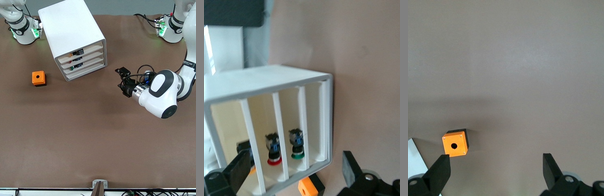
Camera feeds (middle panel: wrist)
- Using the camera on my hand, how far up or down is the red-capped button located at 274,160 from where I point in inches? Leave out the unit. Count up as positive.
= -4.5
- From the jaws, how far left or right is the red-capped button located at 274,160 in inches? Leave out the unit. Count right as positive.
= -2.8
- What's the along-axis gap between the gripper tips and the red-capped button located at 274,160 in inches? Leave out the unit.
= 9.1
